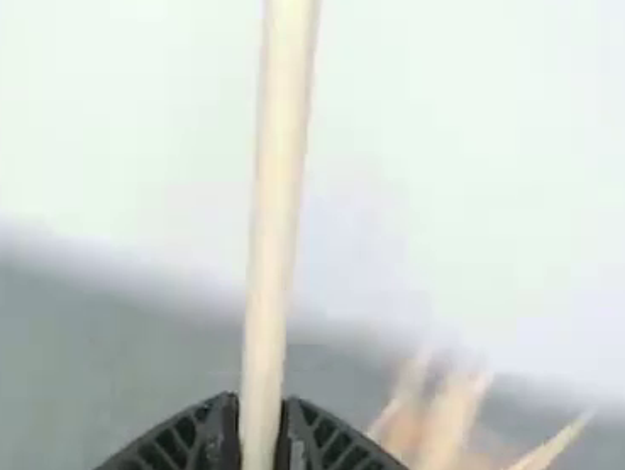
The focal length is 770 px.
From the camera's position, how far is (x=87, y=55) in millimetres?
500

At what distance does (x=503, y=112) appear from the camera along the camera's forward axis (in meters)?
0.52

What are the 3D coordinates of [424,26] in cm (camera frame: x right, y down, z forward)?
(7.0, -13.1, 49.1)

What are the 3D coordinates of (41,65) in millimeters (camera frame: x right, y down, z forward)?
(-178, -111, 504)

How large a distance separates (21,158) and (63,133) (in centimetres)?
4.0

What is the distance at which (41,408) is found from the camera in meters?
0.46

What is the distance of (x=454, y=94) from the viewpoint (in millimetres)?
517

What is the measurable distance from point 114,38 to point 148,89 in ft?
0.13

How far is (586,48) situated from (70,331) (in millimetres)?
383

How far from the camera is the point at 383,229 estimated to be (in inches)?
22.82

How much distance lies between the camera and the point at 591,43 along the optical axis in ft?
1.62

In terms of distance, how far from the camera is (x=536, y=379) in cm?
65.8

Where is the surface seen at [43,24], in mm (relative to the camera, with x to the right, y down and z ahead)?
(-171, -133, 489)

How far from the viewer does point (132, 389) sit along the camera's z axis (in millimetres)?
491

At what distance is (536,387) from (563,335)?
0.05 m

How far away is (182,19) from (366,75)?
124mm

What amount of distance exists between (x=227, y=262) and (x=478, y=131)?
0.691 feet

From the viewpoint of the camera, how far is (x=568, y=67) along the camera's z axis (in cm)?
50.5
